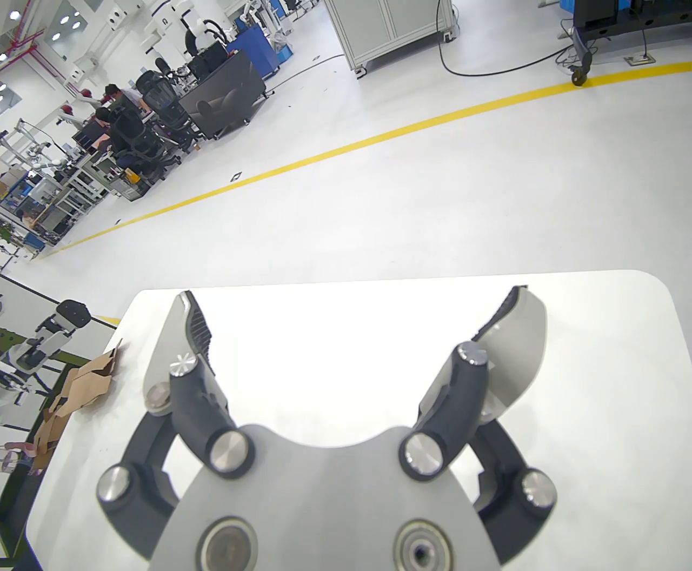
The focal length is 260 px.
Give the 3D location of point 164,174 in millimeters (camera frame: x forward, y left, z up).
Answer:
(3604, 2429, 1422)

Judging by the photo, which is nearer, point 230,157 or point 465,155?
point 465,155

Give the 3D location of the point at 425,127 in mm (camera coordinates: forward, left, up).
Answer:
(1539, -558, 902)

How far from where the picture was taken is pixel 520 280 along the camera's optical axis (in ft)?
0.912

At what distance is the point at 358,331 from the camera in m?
0.342

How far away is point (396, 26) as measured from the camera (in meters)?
2.053

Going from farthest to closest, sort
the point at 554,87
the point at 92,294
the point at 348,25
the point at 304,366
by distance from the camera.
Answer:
1. the point at 92,294
2. the point at 348,25
3. the point at 554,87
4. the point at 304,366

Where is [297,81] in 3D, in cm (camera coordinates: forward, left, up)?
(328.1, 48.8, 252.5)

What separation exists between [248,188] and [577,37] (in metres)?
2.298

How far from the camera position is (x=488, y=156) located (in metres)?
1.187

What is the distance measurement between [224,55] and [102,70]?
300.9 cm

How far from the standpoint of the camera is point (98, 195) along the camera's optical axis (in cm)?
425.5

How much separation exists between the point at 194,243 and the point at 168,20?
2262mm

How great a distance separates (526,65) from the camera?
4.711 feet

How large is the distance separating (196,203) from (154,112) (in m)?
1.522

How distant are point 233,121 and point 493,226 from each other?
3.187 meters

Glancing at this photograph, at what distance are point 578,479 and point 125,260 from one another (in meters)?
3.375

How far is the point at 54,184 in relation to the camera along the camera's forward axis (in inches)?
152.08

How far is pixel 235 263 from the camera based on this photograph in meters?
1.676

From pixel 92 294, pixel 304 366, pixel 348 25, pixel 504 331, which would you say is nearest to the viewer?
pixel 504 331

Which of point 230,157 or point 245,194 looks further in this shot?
point 230,157

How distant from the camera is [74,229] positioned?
168.86 inches

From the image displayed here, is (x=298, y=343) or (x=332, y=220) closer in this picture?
(x=298, y=343)
